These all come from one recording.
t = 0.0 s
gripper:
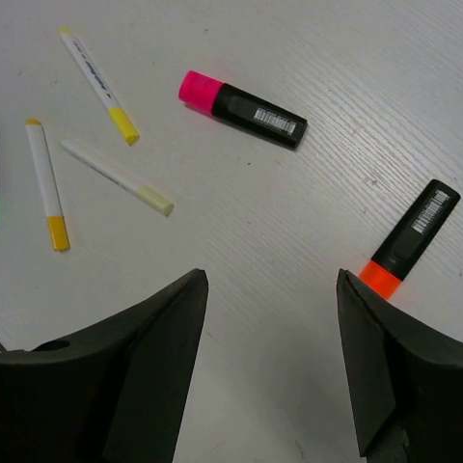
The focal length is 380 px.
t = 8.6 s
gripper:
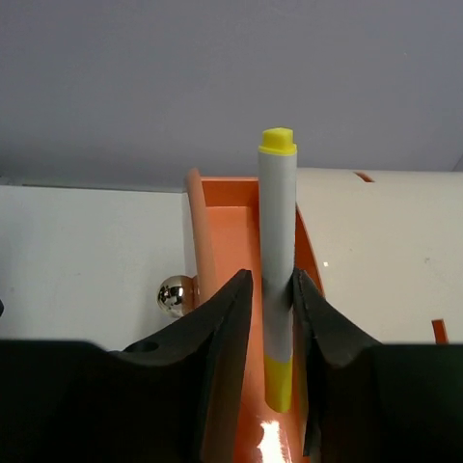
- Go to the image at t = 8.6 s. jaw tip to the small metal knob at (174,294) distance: 3 inches
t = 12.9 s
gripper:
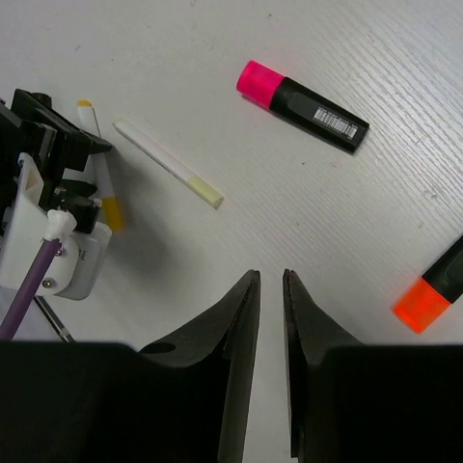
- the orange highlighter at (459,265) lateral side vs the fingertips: right
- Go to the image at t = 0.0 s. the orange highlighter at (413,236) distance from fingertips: 6 inches
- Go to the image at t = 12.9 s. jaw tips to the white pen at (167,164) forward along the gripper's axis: 7 inches
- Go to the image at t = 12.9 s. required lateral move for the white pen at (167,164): left
